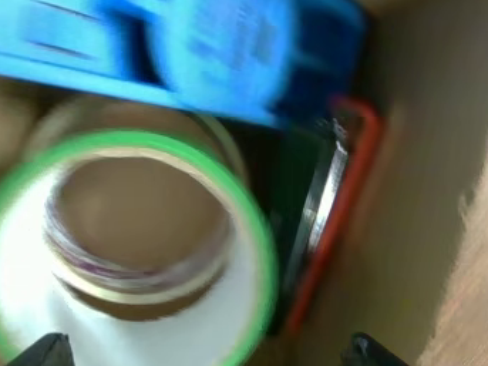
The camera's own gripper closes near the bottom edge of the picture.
Q1. whats the distance to the blue case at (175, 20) from the gripper fingers
Options: 8.7cm | 17.4cm
A1. 8.7cm

Q2. camera view, up or down, to get the fingers pointed at the green tape roll at (152, 362)
Options: down | up
A2. down

Q3. How far should the hand move laterally to line up with the green tape roll at (152, 362)?
Options: left: 2.1cm | right: 2.1cm
A3. left: 2.1cm

Q4. How far must you still advance to be level with the green tape roll at (152, 362)?
Options: 9.7cm | 19.1cm | 4.9cm
A4. 4.9cm

